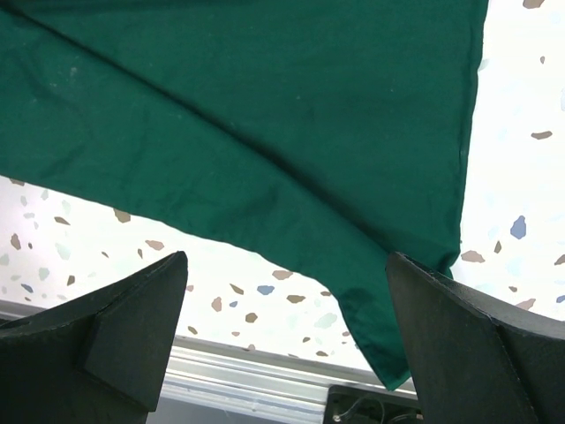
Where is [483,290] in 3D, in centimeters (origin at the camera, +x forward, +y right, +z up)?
(32.1, 18.1, -6.8)

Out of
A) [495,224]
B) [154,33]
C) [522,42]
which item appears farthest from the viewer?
[495,224]

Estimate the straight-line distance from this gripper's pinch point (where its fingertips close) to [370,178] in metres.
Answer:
0.166

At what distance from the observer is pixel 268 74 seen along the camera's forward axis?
0.272 meters

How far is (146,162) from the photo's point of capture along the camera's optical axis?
1.035ft

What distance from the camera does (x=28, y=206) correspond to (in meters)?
0.363

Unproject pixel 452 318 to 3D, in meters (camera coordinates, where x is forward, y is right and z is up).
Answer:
(0.090, 0.042, -0.026)

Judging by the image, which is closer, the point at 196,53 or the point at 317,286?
the point at 196,53

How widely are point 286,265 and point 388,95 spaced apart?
174mm

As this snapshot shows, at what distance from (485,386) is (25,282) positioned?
491 millimetres

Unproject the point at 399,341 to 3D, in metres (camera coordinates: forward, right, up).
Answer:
(0.290, 0.092, -0.104)

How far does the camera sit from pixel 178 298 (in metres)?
0.137

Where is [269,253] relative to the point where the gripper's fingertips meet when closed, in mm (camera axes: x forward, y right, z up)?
(183, -18, -17)

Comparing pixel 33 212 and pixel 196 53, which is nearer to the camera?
pixel 196 53

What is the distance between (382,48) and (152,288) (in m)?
0.233

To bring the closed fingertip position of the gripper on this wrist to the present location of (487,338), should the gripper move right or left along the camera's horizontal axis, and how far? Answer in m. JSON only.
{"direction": "right", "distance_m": 0.044}

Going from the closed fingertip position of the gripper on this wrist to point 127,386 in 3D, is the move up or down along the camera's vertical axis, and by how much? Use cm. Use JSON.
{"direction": "down", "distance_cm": 2.9}

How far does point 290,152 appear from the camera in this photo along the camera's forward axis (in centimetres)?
29.4

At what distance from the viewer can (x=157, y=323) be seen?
11.6 centimetres

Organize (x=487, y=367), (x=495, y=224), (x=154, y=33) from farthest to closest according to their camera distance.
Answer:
(x=495, y=224) → (x=154, y=33) → (x=487, y=367)

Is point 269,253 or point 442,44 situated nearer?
point 442,44

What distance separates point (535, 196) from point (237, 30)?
0.272 meters

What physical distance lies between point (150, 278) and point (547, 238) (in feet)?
1.053

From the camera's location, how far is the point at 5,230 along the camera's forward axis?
15.02 inches

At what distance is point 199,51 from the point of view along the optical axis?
273 millimetres

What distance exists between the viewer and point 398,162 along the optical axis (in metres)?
0.283

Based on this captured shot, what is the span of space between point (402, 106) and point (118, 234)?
0.980ft
